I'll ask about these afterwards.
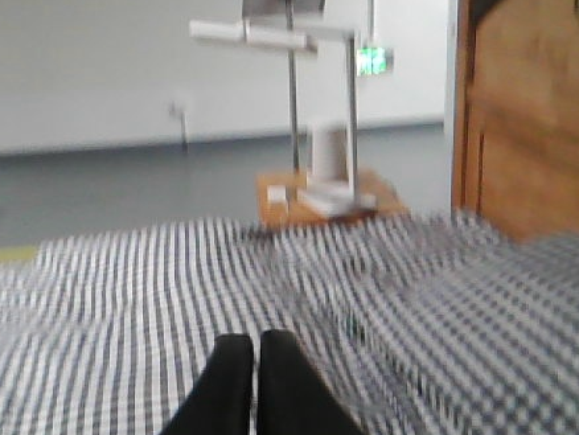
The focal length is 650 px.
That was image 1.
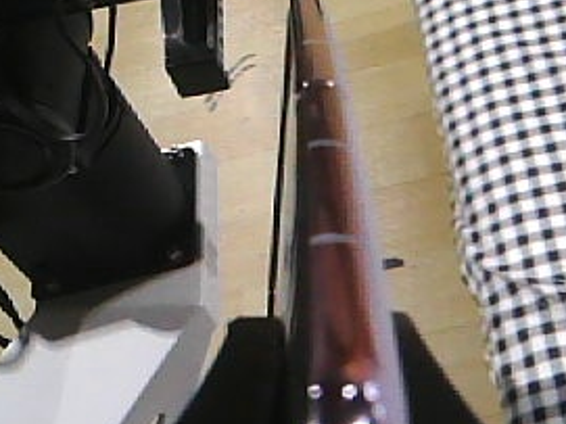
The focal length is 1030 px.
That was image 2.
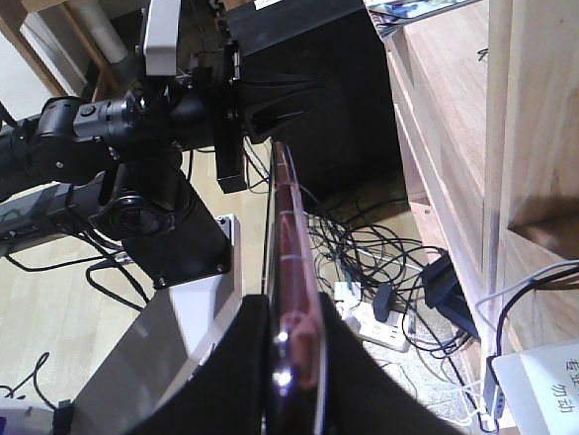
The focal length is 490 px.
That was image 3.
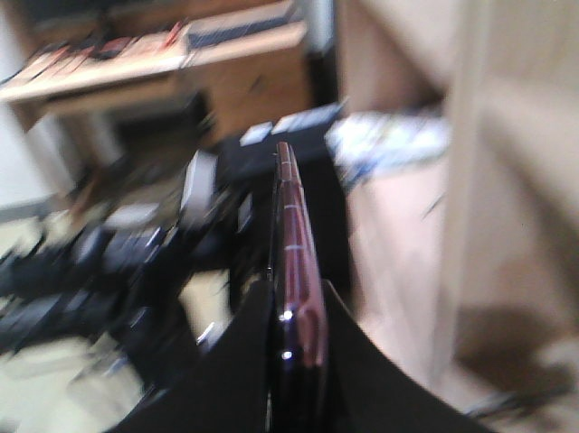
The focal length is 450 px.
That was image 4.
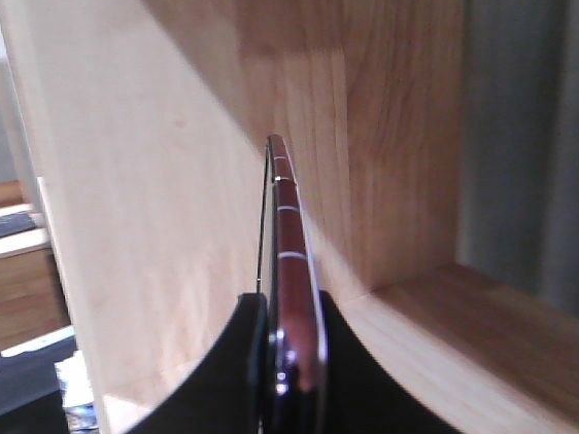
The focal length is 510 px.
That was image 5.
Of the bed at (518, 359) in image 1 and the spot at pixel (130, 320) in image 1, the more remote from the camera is the spot at pixel (130, 320) in image 1.
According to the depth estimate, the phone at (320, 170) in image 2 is 0.121 m from the camera.
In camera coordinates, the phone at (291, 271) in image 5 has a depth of 0.091 m.
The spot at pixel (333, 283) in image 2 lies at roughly 0.101 m from the camera.
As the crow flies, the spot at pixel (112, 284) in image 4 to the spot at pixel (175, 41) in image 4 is 1.650 m.
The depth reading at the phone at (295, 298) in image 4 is 0.088 m.
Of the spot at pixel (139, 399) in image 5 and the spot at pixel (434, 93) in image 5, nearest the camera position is the spot at pixel (139, 399) in image 5.
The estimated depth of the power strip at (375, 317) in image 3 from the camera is 1.256 m.
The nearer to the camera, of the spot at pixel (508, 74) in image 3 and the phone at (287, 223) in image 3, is the phone at (287, 223) in image 3.
